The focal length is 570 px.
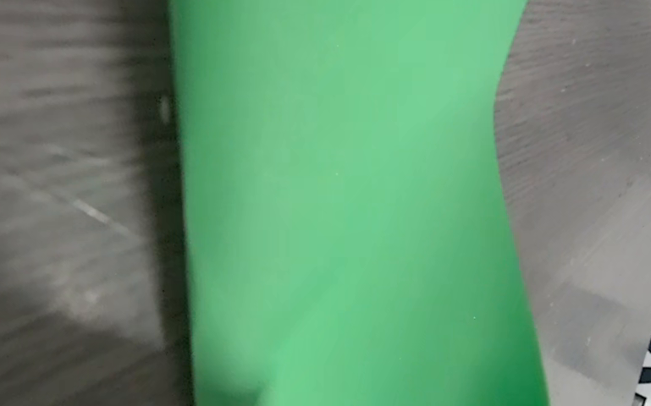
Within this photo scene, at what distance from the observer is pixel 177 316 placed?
0.08 m

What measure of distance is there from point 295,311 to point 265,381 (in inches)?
0.46

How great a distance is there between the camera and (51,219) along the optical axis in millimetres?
59

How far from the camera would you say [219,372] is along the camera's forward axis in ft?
0.28

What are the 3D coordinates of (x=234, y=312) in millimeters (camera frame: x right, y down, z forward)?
(-14, 15, 86)

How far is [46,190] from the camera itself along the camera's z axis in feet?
0.19

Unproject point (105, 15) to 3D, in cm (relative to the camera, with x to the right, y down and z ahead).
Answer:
(-2.3, -1.9, 5.6)

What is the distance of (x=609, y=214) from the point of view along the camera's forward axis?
0.973 feet

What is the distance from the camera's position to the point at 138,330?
7.4cm

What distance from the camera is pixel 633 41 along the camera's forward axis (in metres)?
0.24

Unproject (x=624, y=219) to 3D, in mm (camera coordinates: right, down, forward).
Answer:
(158, 6, 331)

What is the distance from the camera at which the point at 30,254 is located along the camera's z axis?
0.06 m

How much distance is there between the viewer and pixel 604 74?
0.22 metres
